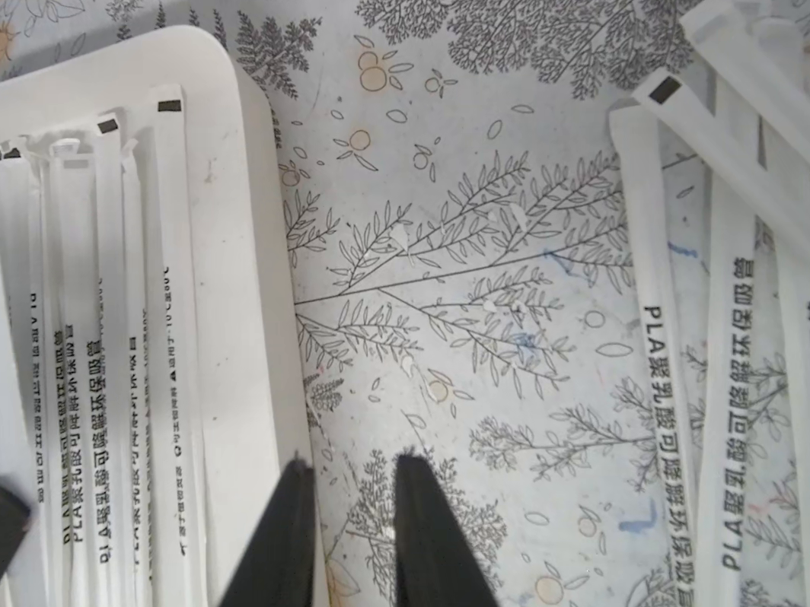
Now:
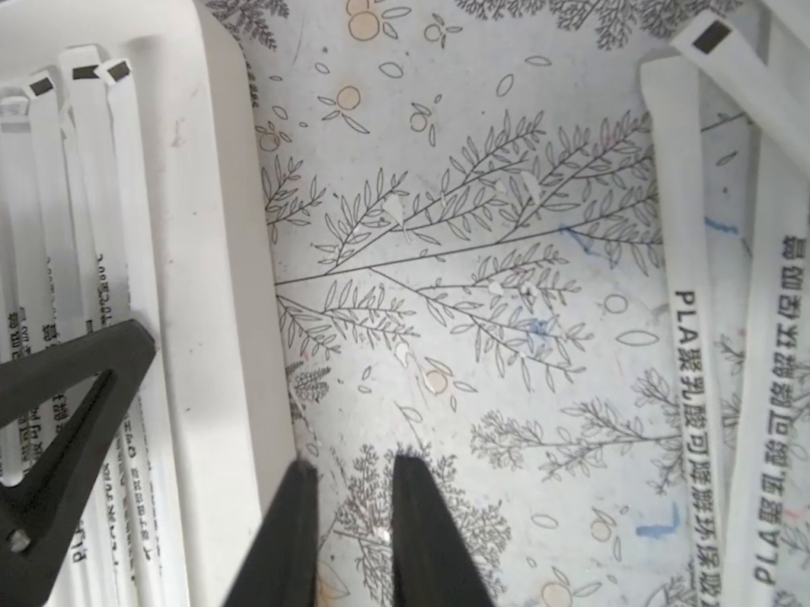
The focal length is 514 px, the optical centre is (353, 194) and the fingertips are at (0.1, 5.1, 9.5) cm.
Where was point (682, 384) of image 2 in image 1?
[653, 390]
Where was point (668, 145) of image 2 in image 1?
[634, 181]
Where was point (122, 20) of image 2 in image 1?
[167, 76]
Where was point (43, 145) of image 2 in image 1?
[104, 179]
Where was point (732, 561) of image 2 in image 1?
[703, 550]
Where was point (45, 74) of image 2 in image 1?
[111, 115]
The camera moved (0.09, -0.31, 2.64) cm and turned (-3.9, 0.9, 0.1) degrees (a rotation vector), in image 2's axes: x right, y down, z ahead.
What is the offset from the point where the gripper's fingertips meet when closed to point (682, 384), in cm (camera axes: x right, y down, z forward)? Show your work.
In image 1: (653, 390)
Lens distortion: small
Corrected for the turn = (653, 390) rotated by (3.9, -0.9, -0.1) degrees = (636, 349)
Disparity in x = 636 - 682 = -46 px
Pixels from centre = 636 - 353 = 283 px
Depth = (focal length · move right - pixels from centre · move ahead) / disparity = (514 · 0.09 - 283 · 2.64) / (-46) = (46.26 - 747.12) / (-46) = -700.86 / (-46) = 15.2 cm
Right of the camera ≈ 9.8 cm
Down from the camera ≈ 5.3 cm
From the fingertips = (right, down, depth) - fingertips = (9.8, 5.3, 15.2) - (0.1, 5.1, 9.5) = (9.7, 0.2, 5.7) cm
Is that point where the fingertips would close? no
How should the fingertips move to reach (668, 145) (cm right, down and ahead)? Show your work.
In image 1: (634, 181)
Lens distortion: small
Corrected for the turn = (634, 181) rotated by (3.9, -0.9, -0.1) degrees = (625, 146)
Disparity in x = 625 - 668 = -43 px
Pixels from centre = 625 - 353 = 272 px
Depth = (focal length · move right - pixels from centre · move ahead) / disparity = (514 · 0.09 - 272 · 2.64) / (-43) = (46.26 - 718.08) / (-43) = -671.82 / (-43) = 15.6 cm
Right of the camera = (x - centre x) · depth / focal length = (668 - 353) · 15.6 / 514 = 9.6 cm
Down from the camera = (y - centre y) · depth / focal length = (145 - 194) · 15.6 / 514 = -1.5 cm
From the fingertips = (right, down, depth) - fingertips = (9.6, -1.5, 15.6) - (0.1, 5.1, 9.5) = (9.5, -6.6, 6.1) cm
Is that point where the fingertips would close? no
